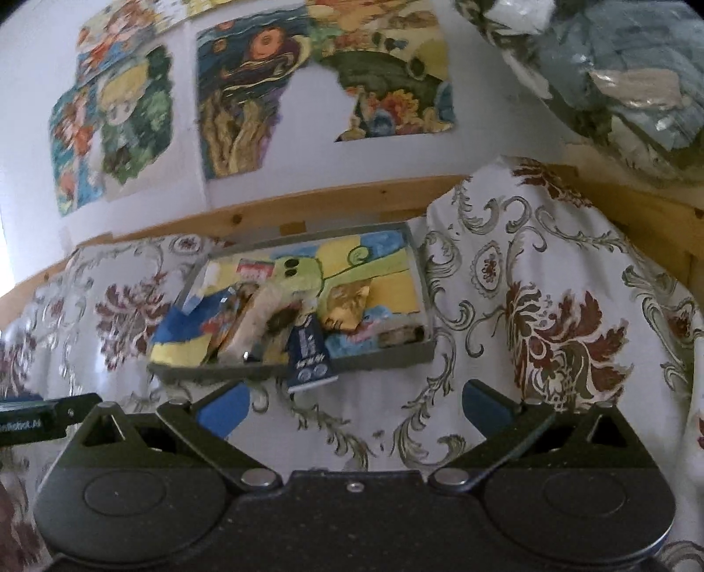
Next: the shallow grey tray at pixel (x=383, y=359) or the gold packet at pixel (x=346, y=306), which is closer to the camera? Closer: the shallow grey tray
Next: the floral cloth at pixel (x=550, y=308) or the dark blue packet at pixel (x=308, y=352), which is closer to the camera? Closer: the floral cloth
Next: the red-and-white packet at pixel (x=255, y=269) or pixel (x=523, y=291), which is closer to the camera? Closer: pixel (x=523, y=291)
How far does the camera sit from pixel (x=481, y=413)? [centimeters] Its depth is about 10.8 cm.
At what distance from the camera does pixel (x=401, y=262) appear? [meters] It's 0.475 m away.
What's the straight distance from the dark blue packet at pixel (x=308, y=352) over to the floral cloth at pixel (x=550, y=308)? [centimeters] Roughly 23.3 cm in a straight line.
